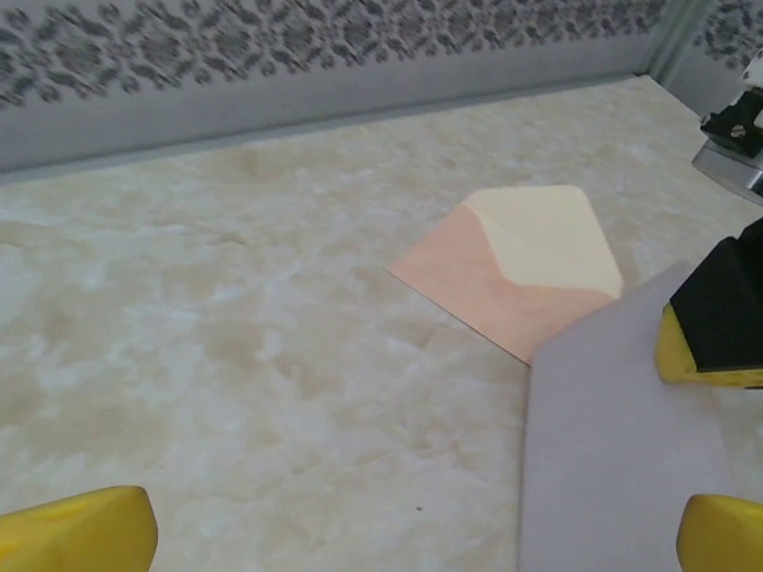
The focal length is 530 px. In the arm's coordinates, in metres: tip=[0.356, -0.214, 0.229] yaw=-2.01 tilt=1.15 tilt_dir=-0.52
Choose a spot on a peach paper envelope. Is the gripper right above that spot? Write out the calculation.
Peach paper envelope: pixel (495, 275)
Where the gripper would land: below the picture
Error right in the picture: about 0.102 m
Error up in the picture: about 0.273 m
Picture right, in the arm's axes = (cos(yaw), sin(yaw)) = (cos(-2.01), sin(-2.01)) = (-0.425, -0.905)
Picture up, in the arm's axes = (-sin(yaw), cos(yaw)) = (0.905, -0.425)
Move = error right * picture right + error up * picture up = 0.102 * (-0.425, -0.905) + 0.273 * (0.905, -0.425) = (0.204, -0.208) m
New position = tip + move = (0.356, -0.214) + (0.204, -0.208) = (0.560, -0.422) m
Length of the move = sqrt(0.204^2 + (-0.208)^2) = 0.291 m
Lined up (within 0.02 m)? 0.291 >= 0.02, so no
